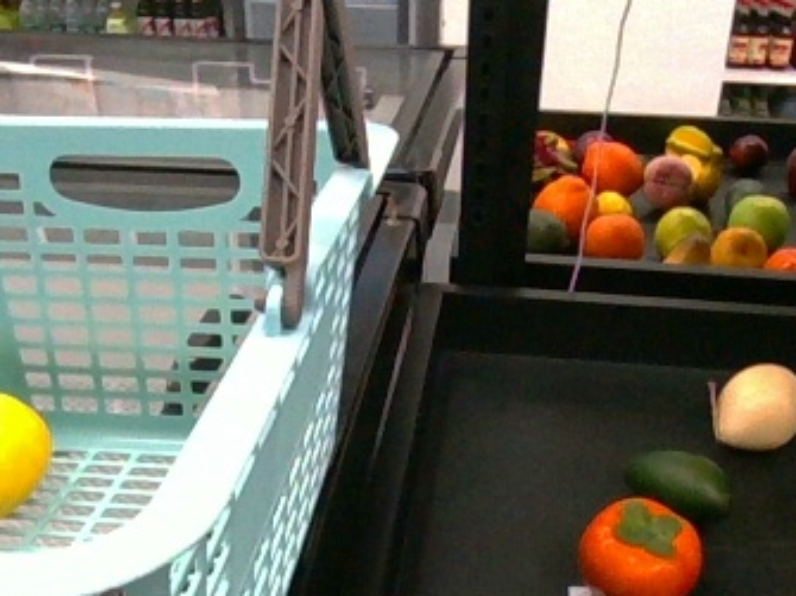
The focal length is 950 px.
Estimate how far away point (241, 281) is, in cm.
53.0
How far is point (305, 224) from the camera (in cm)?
28.0
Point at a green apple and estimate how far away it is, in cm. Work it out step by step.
Location: (761, 212)
Edges: (737, 203), (788, 234)
Apparent size = √((788 - 737)² + (234 - 203)²) = 60 px
True size ≈ 8.1 cm
Distance = focal length · true size / apparent size = 950 · 8.1 / 60 = 128.2 cm
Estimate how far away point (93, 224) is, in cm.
52.2
